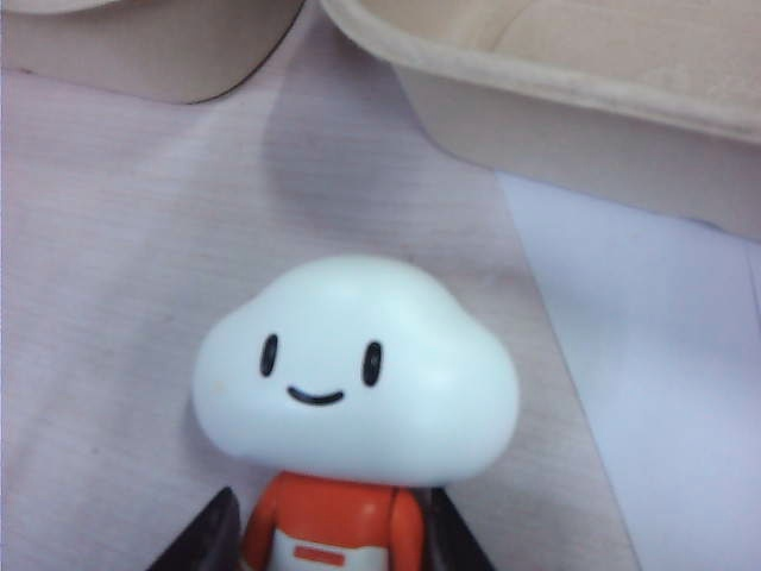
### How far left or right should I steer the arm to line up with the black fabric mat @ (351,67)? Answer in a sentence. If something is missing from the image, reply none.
none

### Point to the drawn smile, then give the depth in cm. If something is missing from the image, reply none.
(315,399), 8.5 cm

